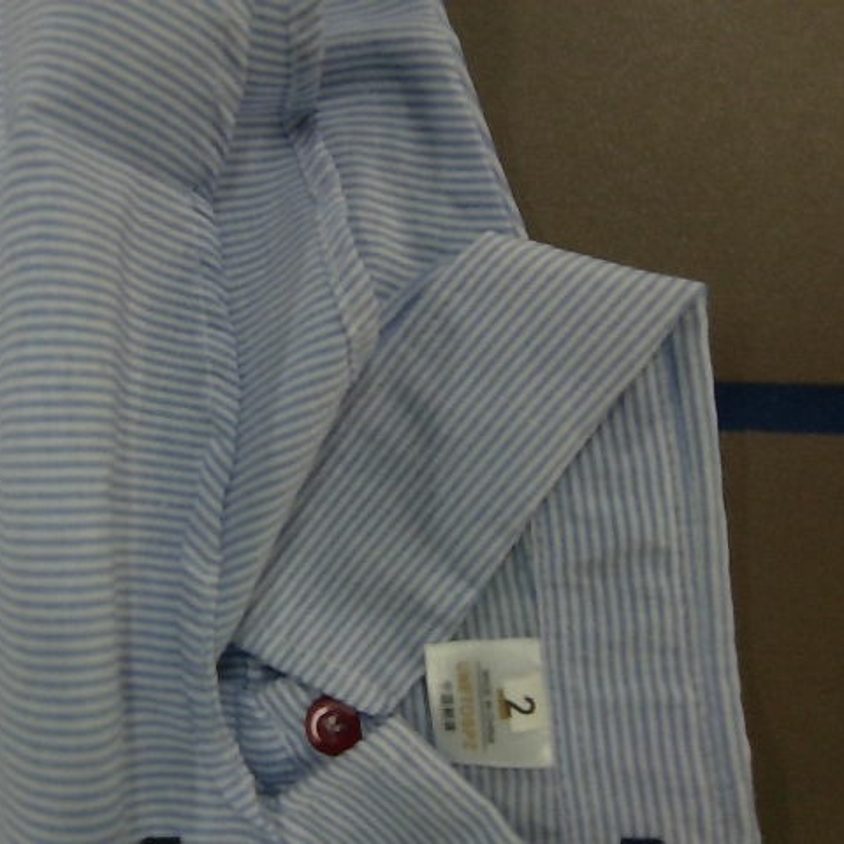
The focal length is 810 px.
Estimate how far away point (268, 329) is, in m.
0.168
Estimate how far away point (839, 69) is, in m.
0.159
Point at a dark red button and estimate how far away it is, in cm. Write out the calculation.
Pixel: (331, 721)
Opposite edges: (305, 714), (357, 740)
Apparent span = sqrt((357 - 305)**2 + (740 - 714)**2) = 58 px
True span ~ 1.2 cm
Distance from the camera = focal length * true span / apparent span = 810 * 1.2 / 58 = 16.8 cm
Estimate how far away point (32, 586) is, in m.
0.156
